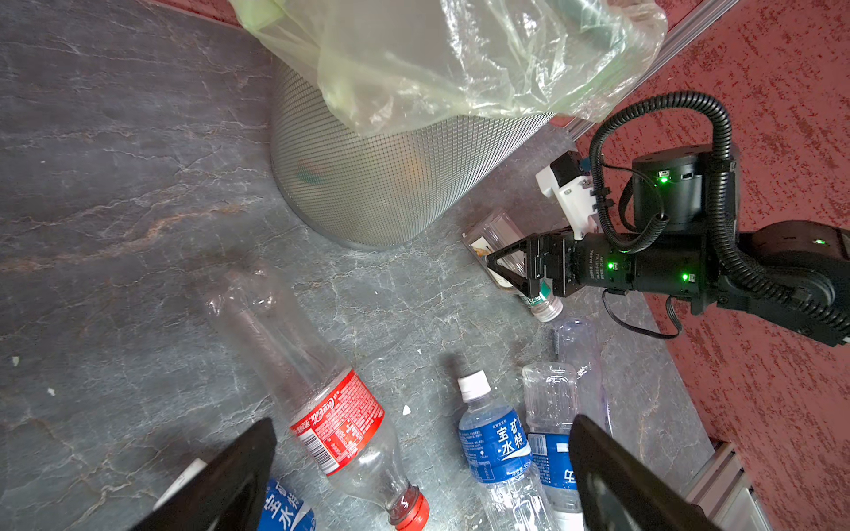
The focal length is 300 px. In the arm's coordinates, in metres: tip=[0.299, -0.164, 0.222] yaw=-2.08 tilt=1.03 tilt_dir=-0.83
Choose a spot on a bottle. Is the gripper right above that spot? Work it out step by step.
Bottle: pixel (491, 432)
Where the gripper would land: (317, 434)
Offset right in the image ≈ 0.160 m
Offset up in the image ≈ 0.000 m
Image right, in the arm's axes = (cos(yaw), sin(yaw)) = (cos(-2.08), sin(-2.08)) = (-0.487, -0.873)
Image up, in the arm's axes = (-sin(yaw), cos(yaw)) = (0.873, -0.487)
Move = offset right × image right + offset up × image up = 0.160 × (-0.487, -0.873) + 0.000 × (0.873, -0.487) = (-0.078, -0.140) m
Target = tip + move = (0.299, -0.164) + (-0.078, -0.140) = (0.221, -0.304) m
Length of the move = √((-0.078)² + (-0.140)²) = 0.160 m
Lined up (within 0.02 m)? 0.160 ≥ 0.02, so no
